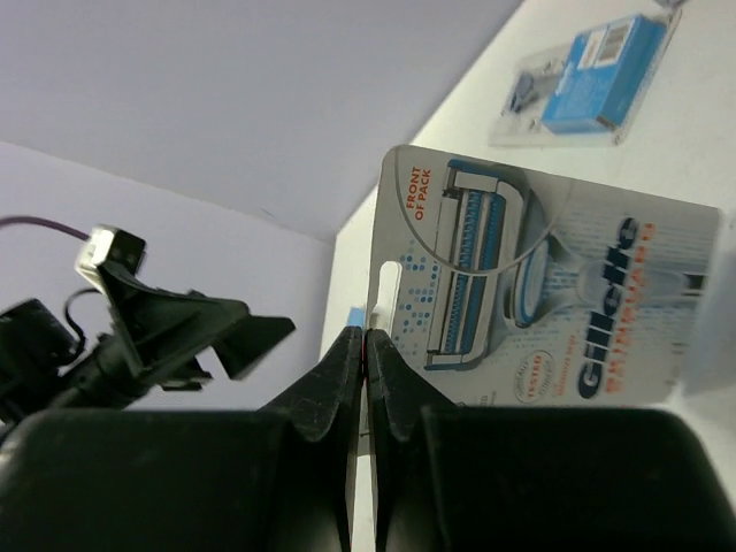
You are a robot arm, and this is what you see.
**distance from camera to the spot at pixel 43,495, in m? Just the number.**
0.030

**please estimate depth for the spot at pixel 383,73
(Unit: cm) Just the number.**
65.1

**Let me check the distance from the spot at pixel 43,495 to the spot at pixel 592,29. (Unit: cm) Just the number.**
45.6

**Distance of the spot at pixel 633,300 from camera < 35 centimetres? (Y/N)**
Y

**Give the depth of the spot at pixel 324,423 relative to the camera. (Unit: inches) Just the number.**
2.9

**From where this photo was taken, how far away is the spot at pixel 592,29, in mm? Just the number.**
371

